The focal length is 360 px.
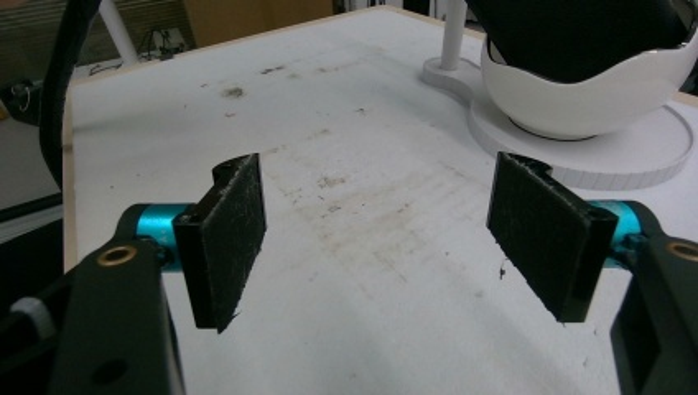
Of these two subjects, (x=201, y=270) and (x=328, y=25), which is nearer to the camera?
(x=201, y=270)

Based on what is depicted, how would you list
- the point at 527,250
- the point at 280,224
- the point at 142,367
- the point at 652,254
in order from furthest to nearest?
the point at 280,224, the point at 527,250, the point at 652,254, the point at 142,367

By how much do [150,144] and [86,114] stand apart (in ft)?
0.413

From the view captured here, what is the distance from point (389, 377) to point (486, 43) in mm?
247

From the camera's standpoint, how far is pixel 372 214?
0.248 m

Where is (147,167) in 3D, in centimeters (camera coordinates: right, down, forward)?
(-17.5, -2.6, 30.9)

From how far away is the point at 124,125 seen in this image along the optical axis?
0.370 m

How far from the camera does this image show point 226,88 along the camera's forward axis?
42.5cm

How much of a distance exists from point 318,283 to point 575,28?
0.774 ft

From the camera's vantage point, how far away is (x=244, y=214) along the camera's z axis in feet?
0.317

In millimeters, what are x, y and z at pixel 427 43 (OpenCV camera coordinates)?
(109, -212, 494)

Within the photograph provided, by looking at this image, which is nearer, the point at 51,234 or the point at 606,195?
the point at 606,195

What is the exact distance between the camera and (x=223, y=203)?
0.273 feet

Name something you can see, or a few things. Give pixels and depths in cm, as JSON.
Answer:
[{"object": "bowl", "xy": [577, 102], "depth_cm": 23.4}, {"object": "wallet", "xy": [577, 28], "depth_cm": 23.6}]

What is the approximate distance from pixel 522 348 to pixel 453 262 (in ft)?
0.189

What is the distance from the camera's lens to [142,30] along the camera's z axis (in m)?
1.906

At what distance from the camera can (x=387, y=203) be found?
255 mm

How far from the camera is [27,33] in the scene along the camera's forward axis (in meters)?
1.773
